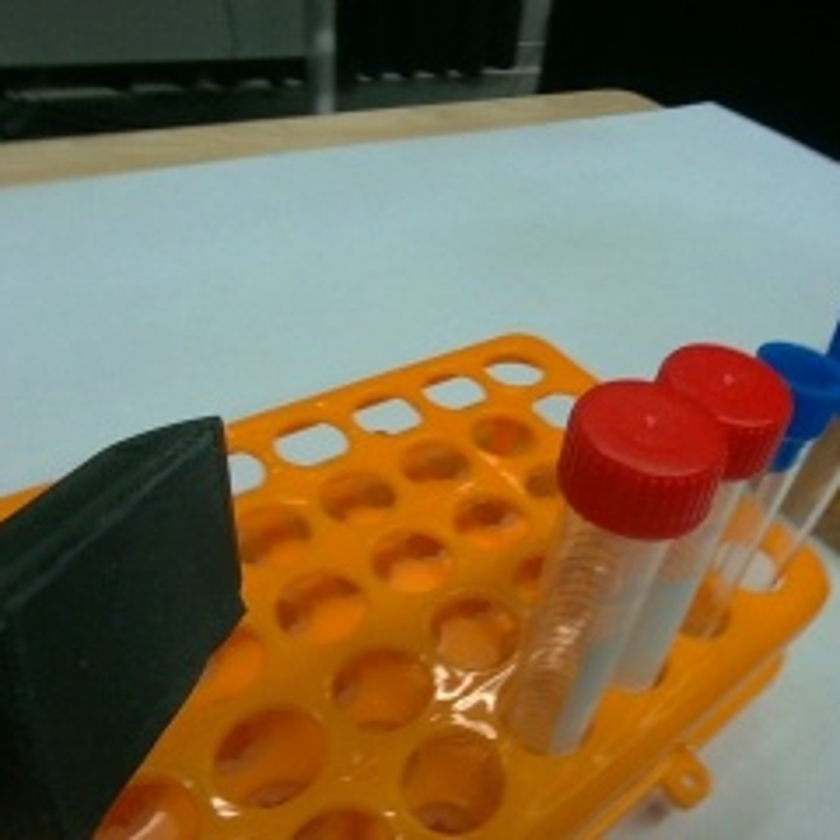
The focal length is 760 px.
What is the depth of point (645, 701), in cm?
15.0
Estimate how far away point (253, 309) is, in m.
0.310
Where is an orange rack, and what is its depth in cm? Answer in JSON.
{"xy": [334, 740], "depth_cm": 13.4}
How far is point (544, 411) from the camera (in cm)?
26.1
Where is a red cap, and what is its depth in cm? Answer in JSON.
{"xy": [642, 456], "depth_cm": 9.1}
